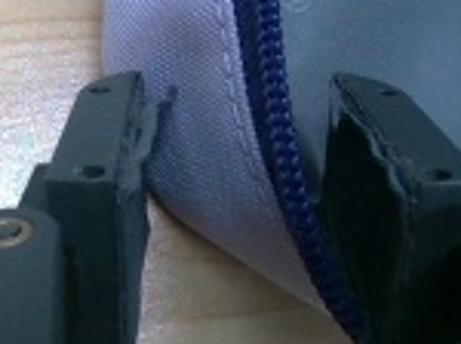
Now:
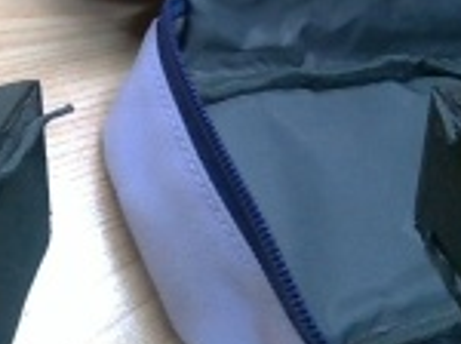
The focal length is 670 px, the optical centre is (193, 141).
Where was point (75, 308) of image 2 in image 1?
out of view
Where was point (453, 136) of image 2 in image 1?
on the gripper
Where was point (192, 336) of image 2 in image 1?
out of view
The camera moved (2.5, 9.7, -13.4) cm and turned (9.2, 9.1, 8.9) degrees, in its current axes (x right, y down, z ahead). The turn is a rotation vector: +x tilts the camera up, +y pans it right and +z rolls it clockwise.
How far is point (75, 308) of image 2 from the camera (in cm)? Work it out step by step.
Match in image 1: out of view, so can't triangulate
Depth by eye ~ 16.8 cm
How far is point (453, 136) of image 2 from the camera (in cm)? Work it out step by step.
Match in image 1: it moves with the camera, so can't triangulate
Depth by eye ~ 9.6 cm
